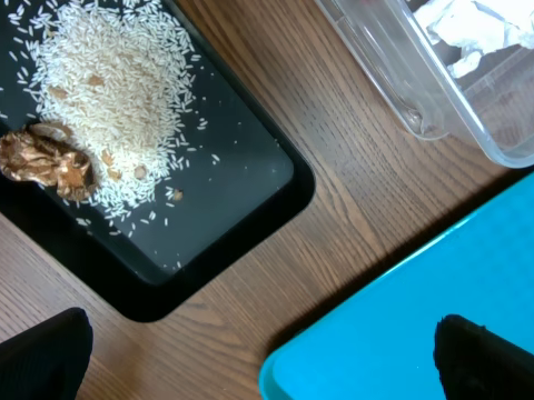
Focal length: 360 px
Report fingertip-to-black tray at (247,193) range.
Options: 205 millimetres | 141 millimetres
205 millimetres
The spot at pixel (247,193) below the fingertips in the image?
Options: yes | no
no
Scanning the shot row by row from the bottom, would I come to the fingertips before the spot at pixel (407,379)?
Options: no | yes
no
